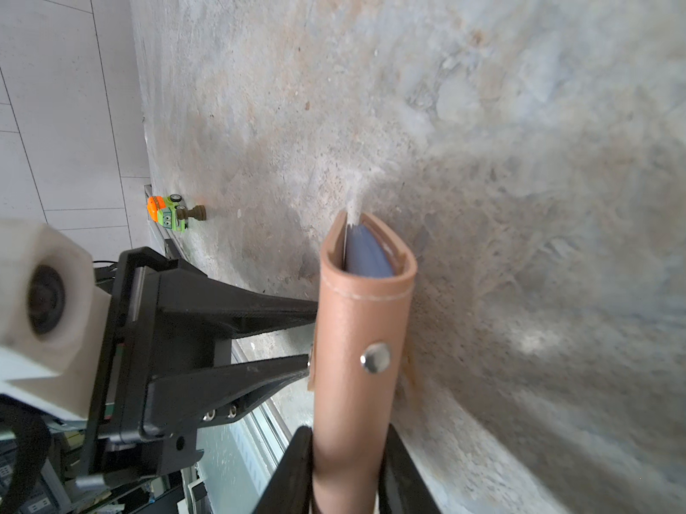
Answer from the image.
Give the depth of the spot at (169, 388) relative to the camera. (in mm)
Depth: 127 millimetres.
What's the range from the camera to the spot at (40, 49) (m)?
It's about 0.466 metres away.
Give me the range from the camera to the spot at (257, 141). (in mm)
The camera is 196 millimetres from the spot at (257, 141).
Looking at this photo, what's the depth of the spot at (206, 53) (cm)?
Roughly 24.5 centimetres from the viewpoint.
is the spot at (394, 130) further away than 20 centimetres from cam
No
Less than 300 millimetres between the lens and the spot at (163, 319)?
Yes
